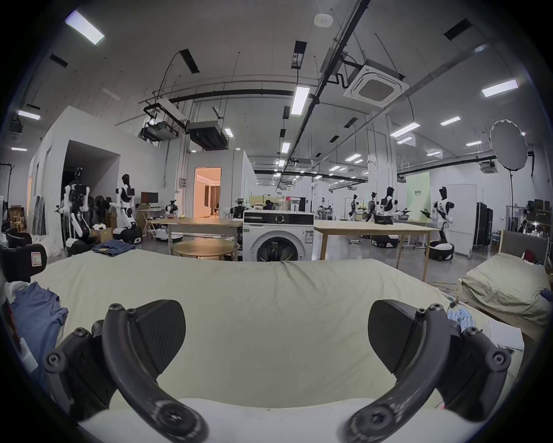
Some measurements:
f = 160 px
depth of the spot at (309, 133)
approx. 27.1 ft
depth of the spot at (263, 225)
approx. 4.2 ft
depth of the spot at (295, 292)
approx. 1.9 ft
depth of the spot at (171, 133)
approx. 14.5 ft
